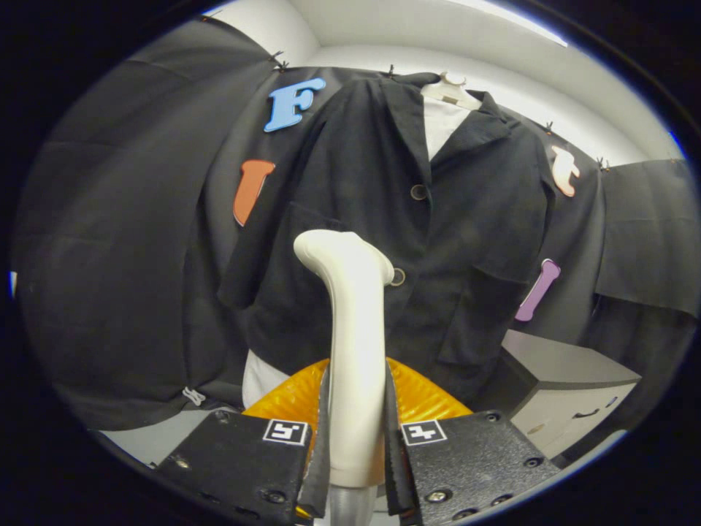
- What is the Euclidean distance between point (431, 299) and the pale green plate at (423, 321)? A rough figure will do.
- Not in the image
- Point to a dark button-front shirt, then give the depth in cm.
- (465, 212), 22cm
